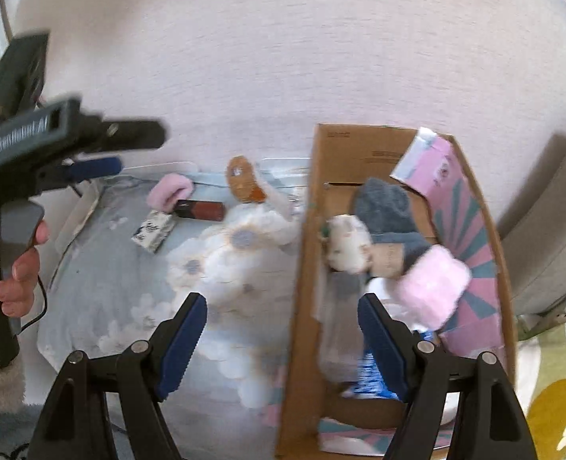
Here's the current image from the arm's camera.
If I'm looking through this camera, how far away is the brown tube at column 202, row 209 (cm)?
32.6 cm
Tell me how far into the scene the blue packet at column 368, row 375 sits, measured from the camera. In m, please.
0.166 m
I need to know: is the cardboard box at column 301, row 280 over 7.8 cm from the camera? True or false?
True
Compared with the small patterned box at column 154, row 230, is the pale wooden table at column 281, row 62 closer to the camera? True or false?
True
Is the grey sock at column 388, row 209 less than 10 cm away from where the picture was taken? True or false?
False
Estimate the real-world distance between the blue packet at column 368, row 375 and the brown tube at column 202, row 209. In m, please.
0.285 m
